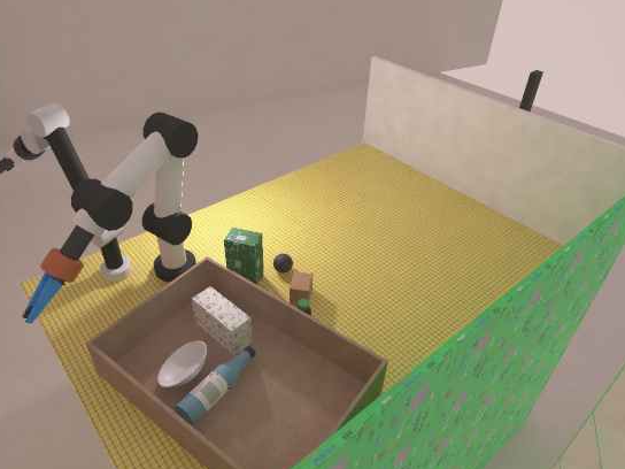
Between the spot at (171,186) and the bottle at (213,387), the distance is 0.6 m.
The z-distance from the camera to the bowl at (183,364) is 1.2 m.
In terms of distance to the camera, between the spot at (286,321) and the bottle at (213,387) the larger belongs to the spot at (286,321).
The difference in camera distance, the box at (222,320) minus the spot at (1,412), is -0.9 m.
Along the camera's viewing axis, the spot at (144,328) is 1.3 m out.
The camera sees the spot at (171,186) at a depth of 1.3 m.
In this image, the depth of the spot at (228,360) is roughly 1.3 m.
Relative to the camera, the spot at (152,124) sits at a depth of 1.3 m.
